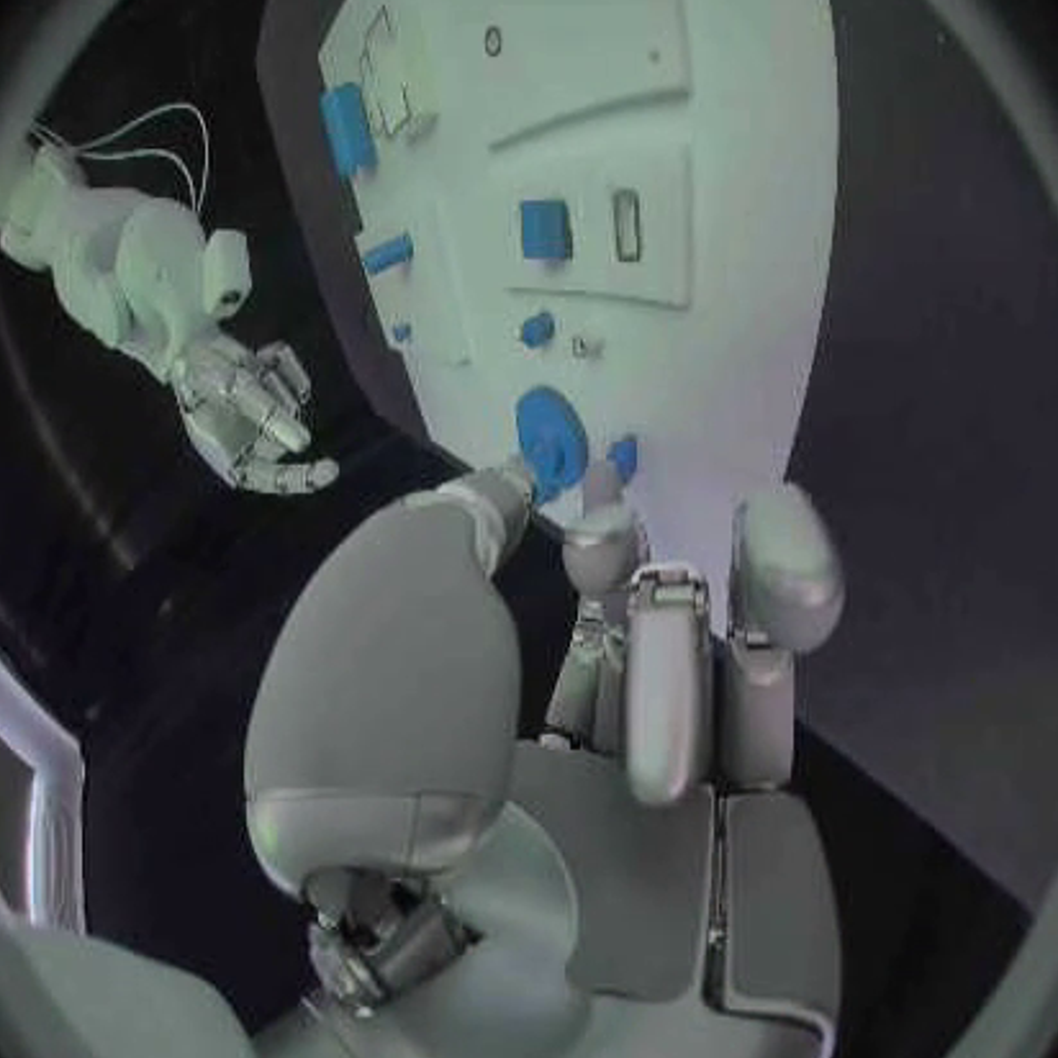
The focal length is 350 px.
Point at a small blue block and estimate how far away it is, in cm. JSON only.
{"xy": [543, 224], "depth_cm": 12.5}
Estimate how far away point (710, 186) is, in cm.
8.7
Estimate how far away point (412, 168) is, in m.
0.181
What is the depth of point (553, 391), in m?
0.214
